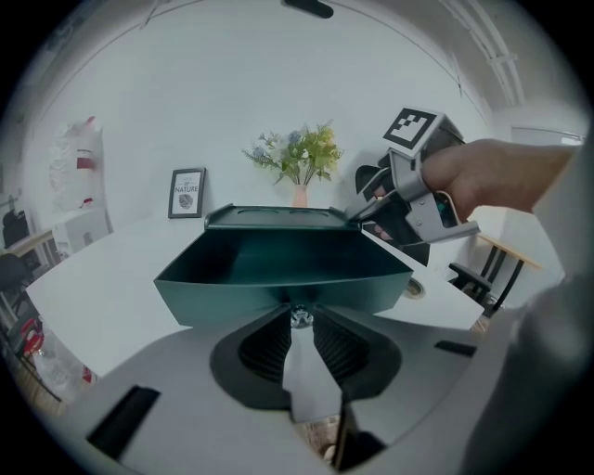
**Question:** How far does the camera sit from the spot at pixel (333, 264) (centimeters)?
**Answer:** Approx. 21.6 cm

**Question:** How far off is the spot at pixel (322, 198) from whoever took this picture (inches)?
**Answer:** Approx. 23.9 in

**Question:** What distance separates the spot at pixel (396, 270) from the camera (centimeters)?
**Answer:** Approx. 14.3 cm

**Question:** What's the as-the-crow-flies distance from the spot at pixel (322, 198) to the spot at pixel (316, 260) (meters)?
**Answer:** Approx. 0.439 m

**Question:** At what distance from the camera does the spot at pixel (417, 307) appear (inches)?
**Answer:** Approx. 5.7 in

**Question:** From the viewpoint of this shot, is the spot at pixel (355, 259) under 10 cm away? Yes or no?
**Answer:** No

